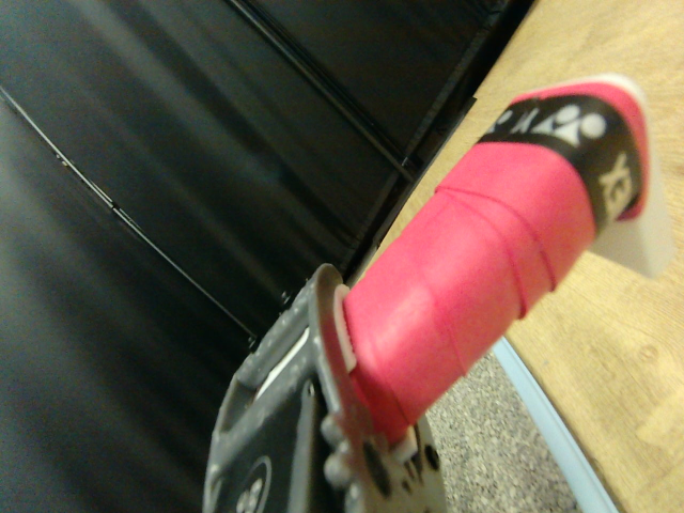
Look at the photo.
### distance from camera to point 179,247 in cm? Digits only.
58.3

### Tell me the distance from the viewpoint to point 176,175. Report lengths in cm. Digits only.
57.4

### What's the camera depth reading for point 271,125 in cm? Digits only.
57.5

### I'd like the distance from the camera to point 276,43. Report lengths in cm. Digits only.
55.7

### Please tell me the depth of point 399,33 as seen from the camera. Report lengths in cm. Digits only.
57.1

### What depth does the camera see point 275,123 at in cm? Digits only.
57.5

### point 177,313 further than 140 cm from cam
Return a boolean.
False

